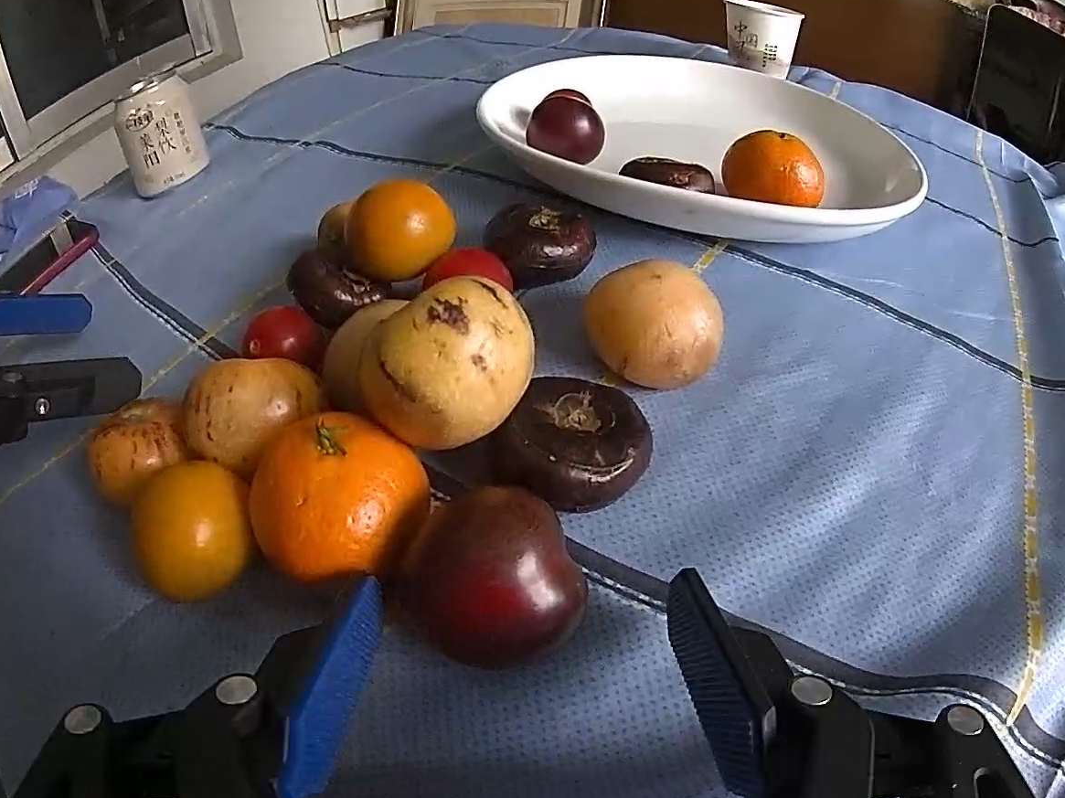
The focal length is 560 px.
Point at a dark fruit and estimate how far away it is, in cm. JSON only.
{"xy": [490, 587], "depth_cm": 10.7}
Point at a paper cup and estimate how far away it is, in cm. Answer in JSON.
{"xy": [760, 29], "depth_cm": 35.9}
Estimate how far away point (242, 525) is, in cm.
12.8
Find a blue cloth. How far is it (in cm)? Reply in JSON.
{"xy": [953, 459], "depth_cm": 15.5}
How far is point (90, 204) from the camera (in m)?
0.350
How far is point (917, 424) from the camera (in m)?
0.166
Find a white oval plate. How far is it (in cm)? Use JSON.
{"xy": [673, 108], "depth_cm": 34.0}
